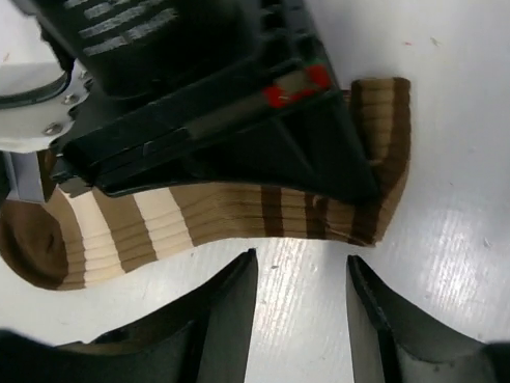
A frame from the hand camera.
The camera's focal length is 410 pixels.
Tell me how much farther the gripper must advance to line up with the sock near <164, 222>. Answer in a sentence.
Depth-wise, along the approach, the sock near <164, 222> lies in front of the fingers by 2.5 inches.
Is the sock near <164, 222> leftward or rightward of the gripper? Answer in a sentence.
The sock near <164, 222> is positioned to the gripper's left.
